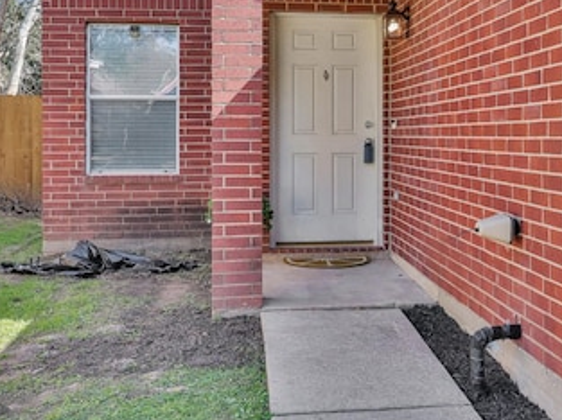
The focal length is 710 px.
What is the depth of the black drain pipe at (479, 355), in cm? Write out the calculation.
Edges: (519, 323), (474, 393)
Physical span ≈ 40.4 cm
Apparent span = √((519 - 474)² + (393 - 323)²) = 83 px
Distance from the camera = focal length × physical span / apparent span = 710 × 40.4 / 83 = 345.6 cm
